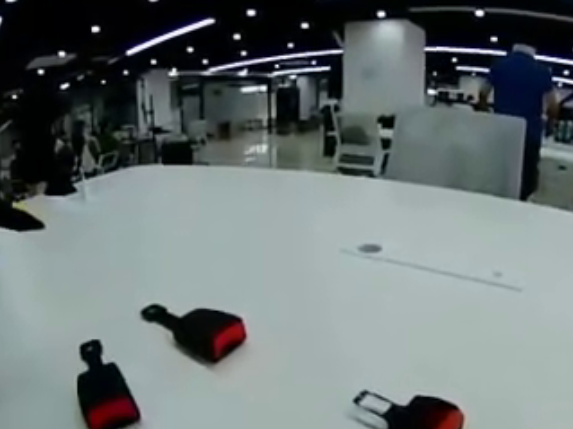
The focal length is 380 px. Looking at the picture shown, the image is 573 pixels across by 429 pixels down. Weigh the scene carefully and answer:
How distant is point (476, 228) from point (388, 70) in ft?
17.111

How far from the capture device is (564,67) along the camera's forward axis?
460.7cm

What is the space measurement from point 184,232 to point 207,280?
0.257 m

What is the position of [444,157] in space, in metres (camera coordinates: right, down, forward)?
(0.507, -0.201, 1.163)

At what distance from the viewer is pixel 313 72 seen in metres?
6.039

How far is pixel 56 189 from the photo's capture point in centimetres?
137.6

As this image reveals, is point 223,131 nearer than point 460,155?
No

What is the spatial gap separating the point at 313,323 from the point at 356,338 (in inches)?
2.15

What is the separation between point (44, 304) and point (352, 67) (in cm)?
573.7

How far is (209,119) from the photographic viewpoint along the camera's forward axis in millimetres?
6409

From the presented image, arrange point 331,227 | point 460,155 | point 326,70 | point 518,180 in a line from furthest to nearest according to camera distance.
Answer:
point 326,70
point 460,155
point 518,180
point 331,227

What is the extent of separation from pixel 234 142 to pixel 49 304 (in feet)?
19.189

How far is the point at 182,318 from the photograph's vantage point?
1.283 ft

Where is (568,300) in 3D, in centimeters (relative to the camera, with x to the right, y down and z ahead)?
(39.3, 10.7, 41.8)

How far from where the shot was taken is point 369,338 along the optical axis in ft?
1.236

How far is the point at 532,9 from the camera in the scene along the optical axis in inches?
148.15

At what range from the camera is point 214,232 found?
750 millimetres

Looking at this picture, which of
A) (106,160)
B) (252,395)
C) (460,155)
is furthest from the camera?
(106,160)

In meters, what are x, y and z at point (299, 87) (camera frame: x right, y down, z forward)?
(0.162, -2.115, 6.061)

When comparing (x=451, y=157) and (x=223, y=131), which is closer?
(x=451, y=157)

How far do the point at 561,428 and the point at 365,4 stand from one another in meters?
5.795

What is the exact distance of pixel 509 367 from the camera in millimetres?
305

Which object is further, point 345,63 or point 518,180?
point 345,63
